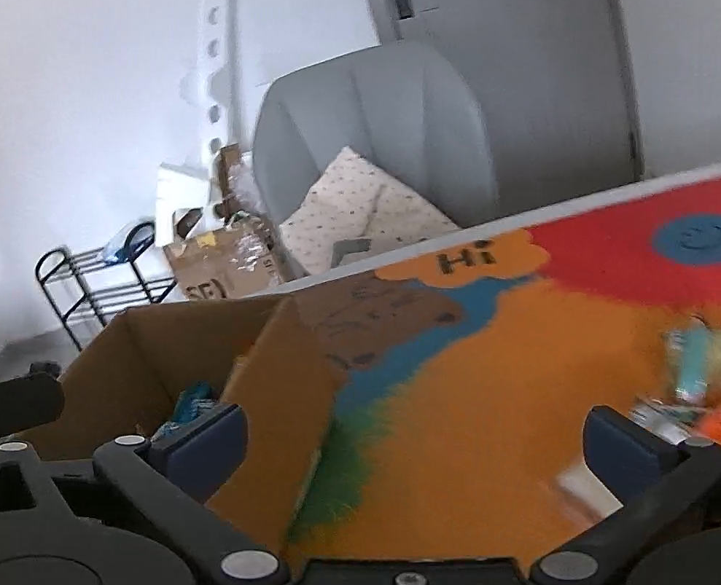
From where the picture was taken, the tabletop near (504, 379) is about 0.355 meters away.
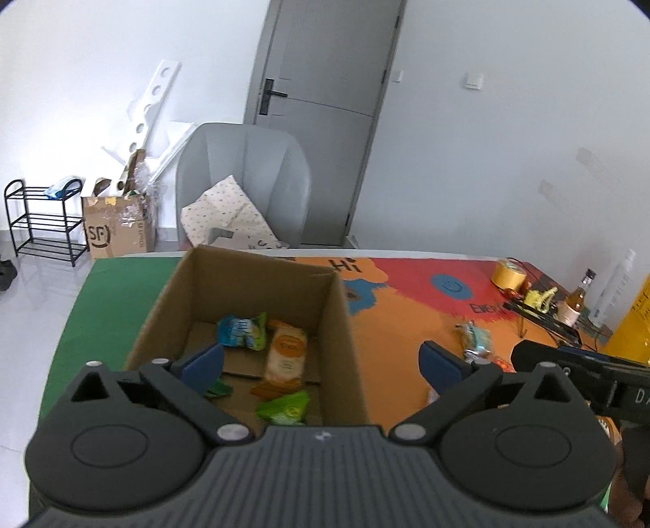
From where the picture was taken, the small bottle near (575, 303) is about 0.495 meters away.
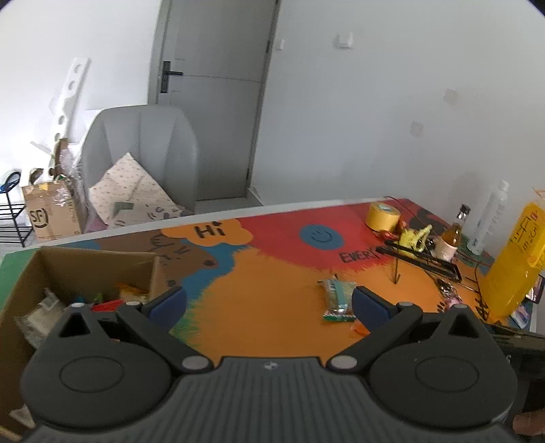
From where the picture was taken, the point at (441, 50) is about 0.604 meters away.
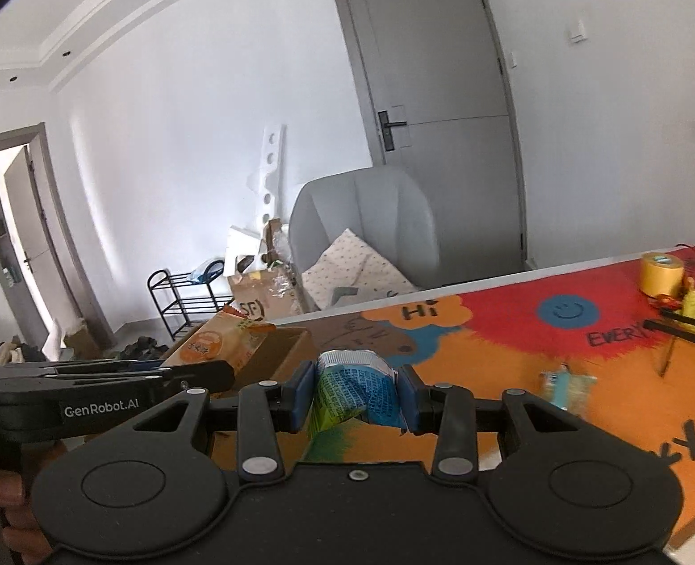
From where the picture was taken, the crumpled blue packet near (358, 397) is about 0.117 meters away.
